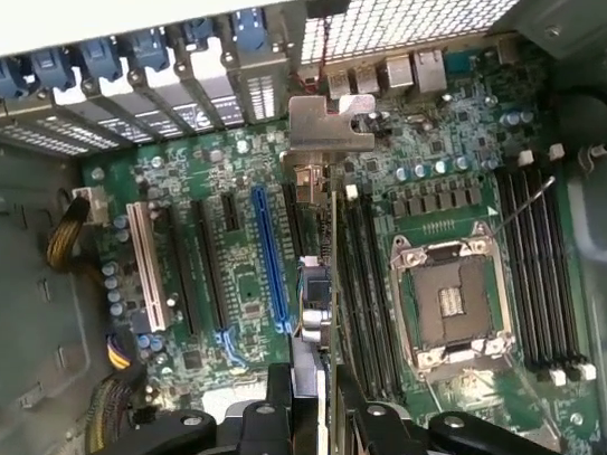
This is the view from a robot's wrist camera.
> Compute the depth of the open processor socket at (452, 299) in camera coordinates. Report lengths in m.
0.299 m
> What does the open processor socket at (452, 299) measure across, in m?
0.077 m
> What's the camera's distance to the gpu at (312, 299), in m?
0.146 m
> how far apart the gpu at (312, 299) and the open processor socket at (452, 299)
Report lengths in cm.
18.7 cm
